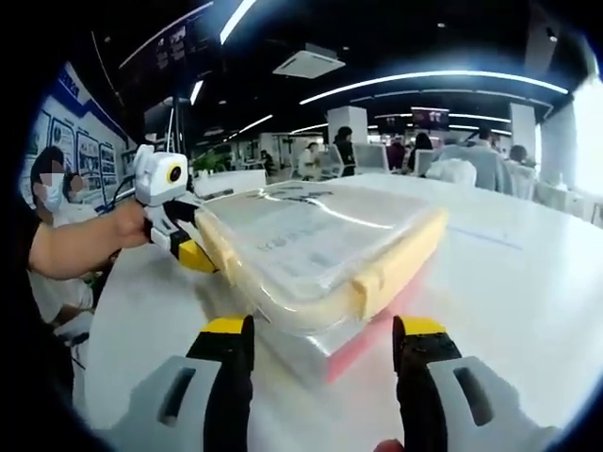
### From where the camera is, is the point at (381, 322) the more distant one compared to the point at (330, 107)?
no

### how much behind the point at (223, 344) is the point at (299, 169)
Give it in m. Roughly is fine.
With the point at (223, 344) set to zero depth, the point at (299, 169) sits at 3.9 meters.

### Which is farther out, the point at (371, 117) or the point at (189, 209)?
Comparing the point at (189, 209) and the point at (371, 117), the more distant object is the point at (371, 117).

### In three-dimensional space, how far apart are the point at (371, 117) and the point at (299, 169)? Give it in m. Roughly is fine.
Taking depth into account, the point at (371, 117) and the point at (299, 169) are 2.4 meters apart.

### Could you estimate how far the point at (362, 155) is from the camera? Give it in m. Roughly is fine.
Relative to the camera, the point at (362, 155) sits at a depth of 2.3 meters.

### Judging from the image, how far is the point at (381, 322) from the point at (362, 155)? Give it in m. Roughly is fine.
The Euclidean distance from the point at (381, 322) to the point at (362, 155) measures 2.4 meters.

